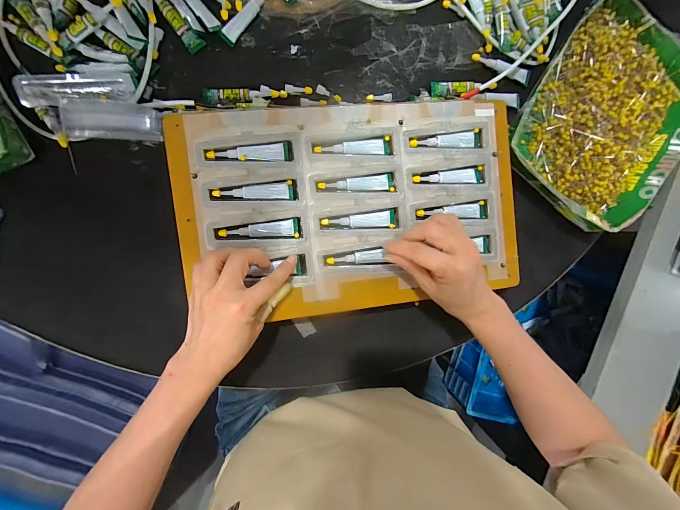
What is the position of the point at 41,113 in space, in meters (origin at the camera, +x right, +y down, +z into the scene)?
(-0.300, -0.142, 0.307)

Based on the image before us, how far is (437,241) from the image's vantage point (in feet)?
0.96

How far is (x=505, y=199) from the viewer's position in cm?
36.4

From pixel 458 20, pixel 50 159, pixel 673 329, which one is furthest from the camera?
pixel 673 329

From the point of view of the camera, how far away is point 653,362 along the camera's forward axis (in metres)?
0.47

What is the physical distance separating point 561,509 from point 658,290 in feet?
1.38

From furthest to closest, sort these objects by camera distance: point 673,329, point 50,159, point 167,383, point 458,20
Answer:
point 673,329
point 458,20
point 50,159
point 167,383

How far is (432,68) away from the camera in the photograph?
381mm

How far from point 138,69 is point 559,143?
1.686 ft

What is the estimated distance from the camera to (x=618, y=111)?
39.5cm

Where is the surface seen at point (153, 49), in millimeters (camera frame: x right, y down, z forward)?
(-201, -222, 327)

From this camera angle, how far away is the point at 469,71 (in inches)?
15.23

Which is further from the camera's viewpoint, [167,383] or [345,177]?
[345,177]

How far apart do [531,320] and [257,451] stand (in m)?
0.73

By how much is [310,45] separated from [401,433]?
0.42 m

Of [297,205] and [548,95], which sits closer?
[297,205]

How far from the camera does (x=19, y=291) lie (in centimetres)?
32.5

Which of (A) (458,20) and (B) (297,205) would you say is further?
(A) (458,20)

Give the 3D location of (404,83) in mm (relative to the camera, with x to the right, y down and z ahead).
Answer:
(80, -214, 376)

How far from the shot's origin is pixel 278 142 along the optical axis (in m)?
0.32

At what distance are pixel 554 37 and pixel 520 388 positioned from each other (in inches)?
17.42

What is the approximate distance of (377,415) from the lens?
291 millimetres

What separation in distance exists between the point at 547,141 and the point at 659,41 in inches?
7.63
